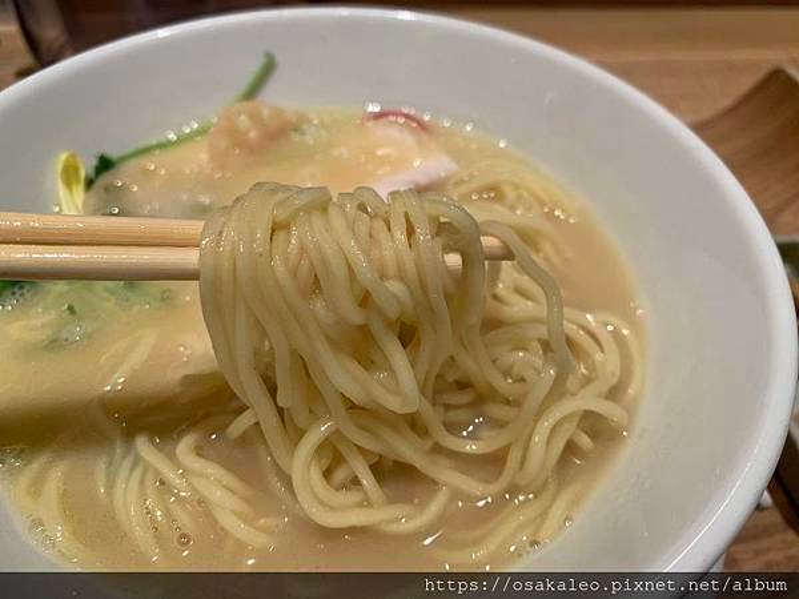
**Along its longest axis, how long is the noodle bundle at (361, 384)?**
~131 millimetres

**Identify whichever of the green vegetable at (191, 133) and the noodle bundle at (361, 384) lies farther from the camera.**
The green vegetable

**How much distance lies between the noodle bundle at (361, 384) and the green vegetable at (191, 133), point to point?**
~118 millimetres

